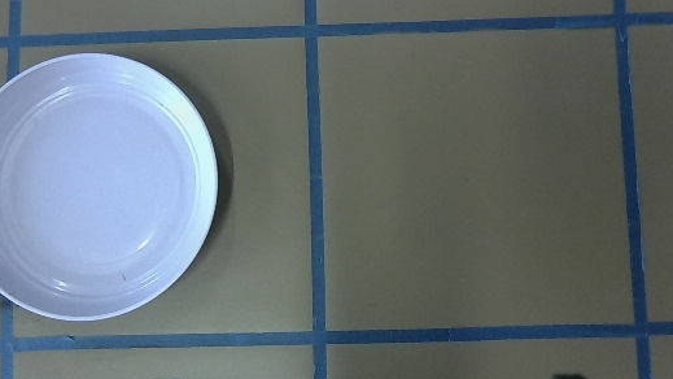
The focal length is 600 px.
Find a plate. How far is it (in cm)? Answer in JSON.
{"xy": [86, 184], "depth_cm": 46.4}
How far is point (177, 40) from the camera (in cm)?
47.7
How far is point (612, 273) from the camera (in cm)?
44.7
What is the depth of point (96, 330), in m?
0.46
